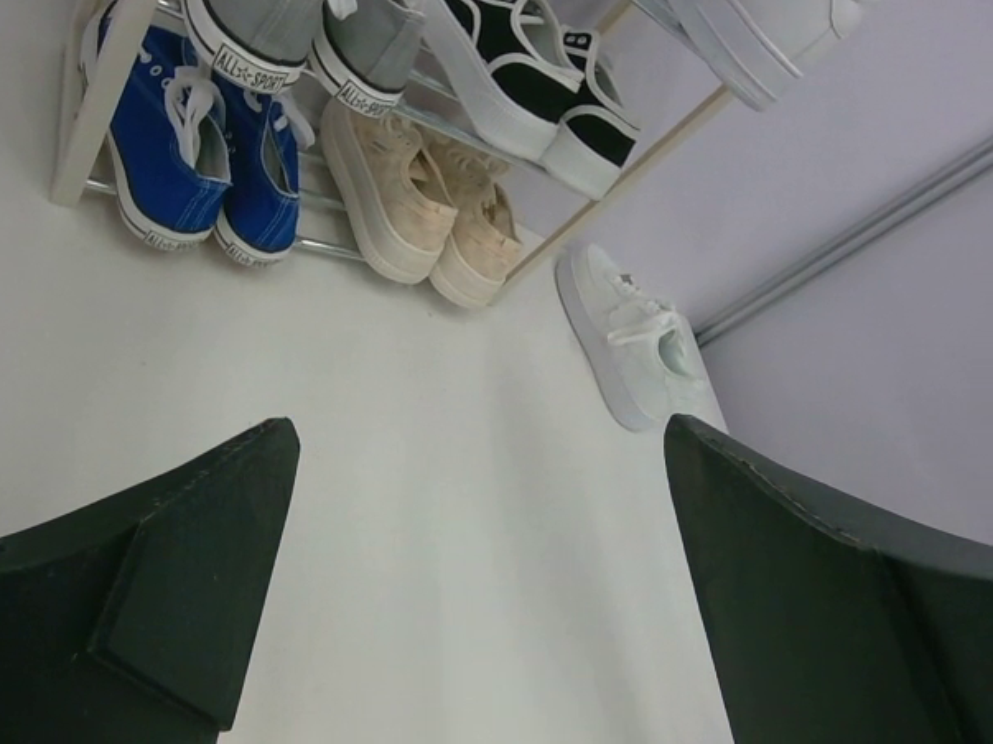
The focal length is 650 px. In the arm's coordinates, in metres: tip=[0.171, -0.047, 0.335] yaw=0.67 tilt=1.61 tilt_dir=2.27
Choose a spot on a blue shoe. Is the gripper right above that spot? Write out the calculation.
Blue shoe: at (167, 144)
Spot straight below the gripper: (109, 710)
Gap right in the picture ≈ -0.110 m (as if seen from straight overhead; perspective puts the point's pixel right of the landing spot)
Gap up in the picture ≈ 0.330 m
Picture right, in the arm's axes = (cos(yaw), sin(yaw)) = (cos(0.67), sin(0.67)) = (0.784, 0.621)
Picture up, in the arm's axes = (-sin(yaw), cos(yaw)) = (-0.621, 0.784)
Move = gap right * picture right + gap up * picture up = -0.110 * (0.784, 0.621) + 0.330 * (-0.621, 0.784) = (-0.291, 0.190) m
Goal = tip + move = (0.171, -0.047) + (-0.291, 0.190) = (-0.120, 0.143) m
Distance to move = sqrt((-0.291)^2 + 0.190^2) = 0.348 m
Lined up (within 0.02 m)? 0.348 >= 0.02, so no
